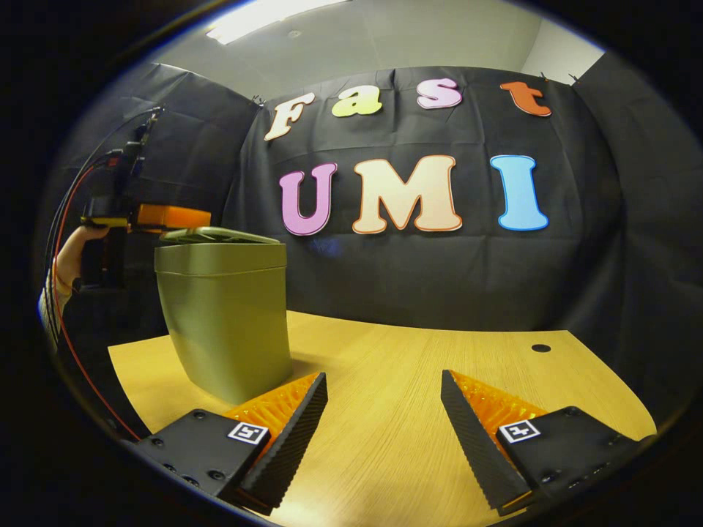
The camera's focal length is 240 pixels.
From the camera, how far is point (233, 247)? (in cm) approximately 30.3 cm
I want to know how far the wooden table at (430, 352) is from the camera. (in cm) approximately 53.1 cm
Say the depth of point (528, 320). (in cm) approximately 56.3 cm
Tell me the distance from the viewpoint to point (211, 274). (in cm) approximately 27.8 cm
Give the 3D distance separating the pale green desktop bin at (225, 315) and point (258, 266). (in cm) approximately 10.4 cm
